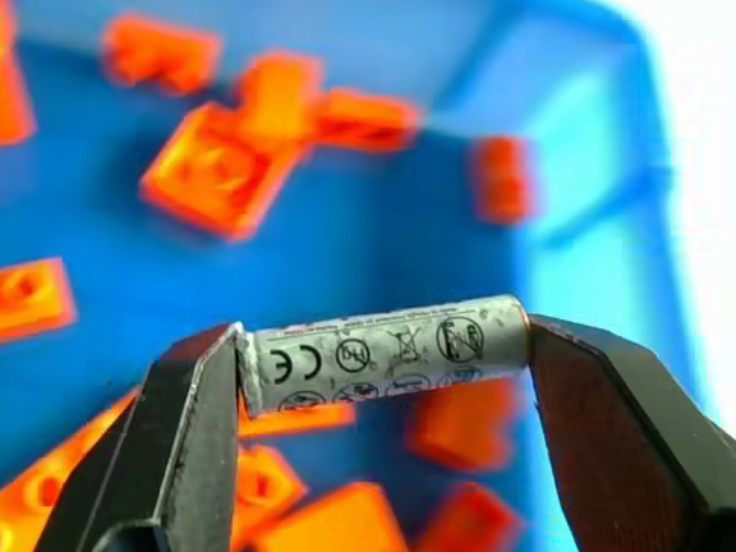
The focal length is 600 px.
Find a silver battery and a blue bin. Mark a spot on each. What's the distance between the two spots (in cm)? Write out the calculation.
Silver battery: pixel (352, 358), depth ≈ 10.2 cm
Blue bin: pixel (498, 52), depth ≈ 18.7 cm
Gap in the image plane ≈ 10.2 cm
Depth gap = 18.7 - 10.2 = 8.5 cm
Distance = √(gap in the image plane² + depth gap²) = √(10.2² + 8.5²) = 13.3 cm
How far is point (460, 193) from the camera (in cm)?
20.9
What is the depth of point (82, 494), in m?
0.063
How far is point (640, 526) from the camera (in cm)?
6.6
